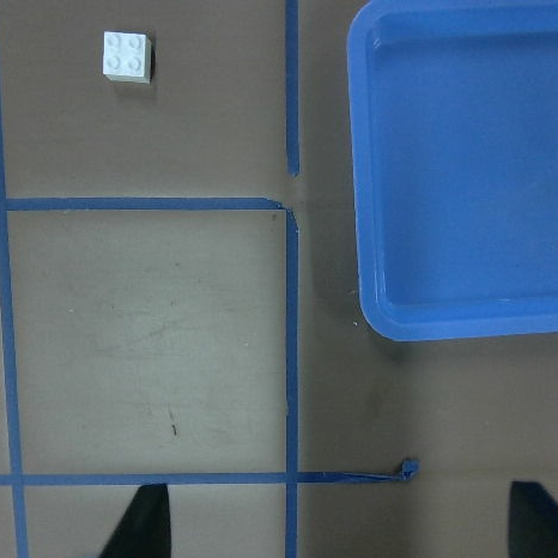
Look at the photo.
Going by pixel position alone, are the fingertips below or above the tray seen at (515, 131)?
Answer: below
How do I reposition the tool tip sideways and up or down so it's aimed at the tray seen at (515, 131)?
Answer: 16.4cm right, then 15.5cm up
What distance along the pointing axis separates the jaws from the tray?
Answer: 30.9cm
